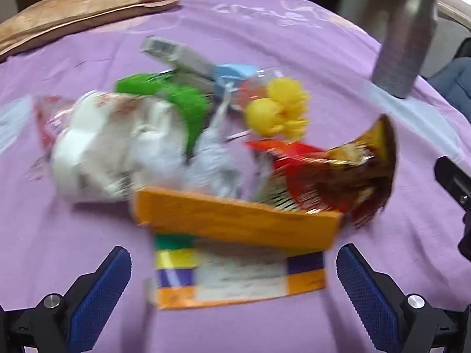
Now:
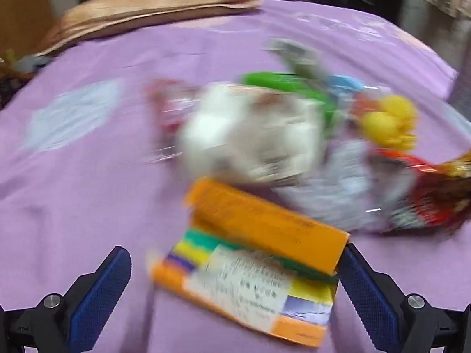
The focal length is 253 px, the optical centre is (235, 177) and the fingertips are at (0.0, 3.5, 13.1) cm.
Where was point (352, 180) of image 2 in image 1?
[212, 182]
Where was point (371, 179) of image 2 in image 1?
[251, 174]
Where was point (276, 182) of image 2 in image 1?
[129, 195]
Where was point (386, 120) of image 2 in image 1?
[267, 107]
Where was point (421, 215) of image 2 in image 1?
[308, 211]
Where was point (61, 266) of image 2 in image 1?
out of view
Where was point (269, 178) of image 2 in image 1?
[121, 194]
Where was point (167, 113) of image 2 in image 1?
[45, 131]
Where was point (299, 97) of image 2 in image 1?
[156, 100]
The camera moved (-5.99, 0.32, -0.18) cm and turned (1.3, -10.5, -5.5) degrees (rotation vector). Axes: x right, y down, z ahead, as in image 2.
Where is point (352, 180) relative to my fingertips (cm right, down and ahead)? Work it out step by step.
Same point in image 1: (212, 182)
Lens distortion: too large to triangulate
Depth by eye ≈ 14.9 cm
Right of the camera ≈ 7.4 cm
Down from the camera ≈ 0.2 cm
Offset = (right, down, depth) - fingertips = (7.4, 0.2, 14.9) - (0.0, 3.5, 13.1) = (7.4, -3.3, 1.8) cm
Between the fingers? no
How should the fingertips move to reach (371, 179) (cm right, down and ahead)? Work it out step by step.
Same point in image 1: (251, 174)
Lens distortion: too large to triangulate
Depth by eye ≈ 14.5 cm
Right of the camera ≈ 8.6 cm
Down from the camera ≈ 0.1 cm
Offset = (right, down, depth) - fingertips = (8.6, 0.1, 14.5) - (0.0, 3.5, 13.1) = (8.6, -3.4, 1.4) cm
Between the fingers? no
